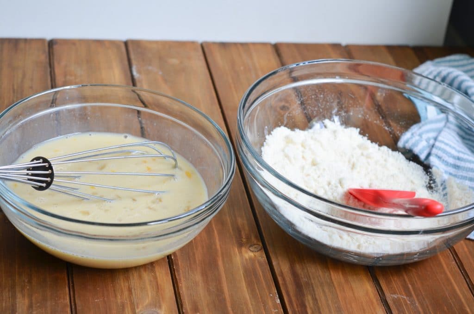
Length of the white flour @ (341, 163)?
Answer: ~7.9 inches
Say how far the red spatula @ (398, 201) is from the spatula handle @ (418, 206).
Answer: ~1.1 inches
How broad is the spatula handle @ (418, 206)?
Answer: ~0.6 inches
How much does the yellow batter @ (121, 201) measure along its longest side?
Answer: ~7.4 inches
